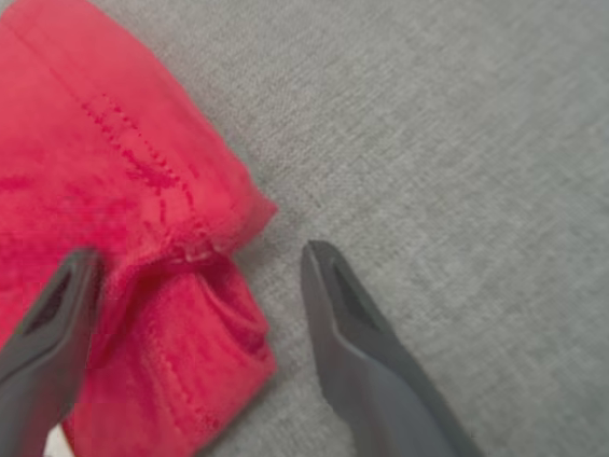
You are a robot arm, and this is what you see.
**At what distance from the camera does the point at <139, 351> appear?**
That's 0.096m.

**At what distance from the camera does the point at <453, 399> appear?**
That's 0.092m.

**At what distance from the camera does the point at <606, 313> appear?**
That's 0.092m.

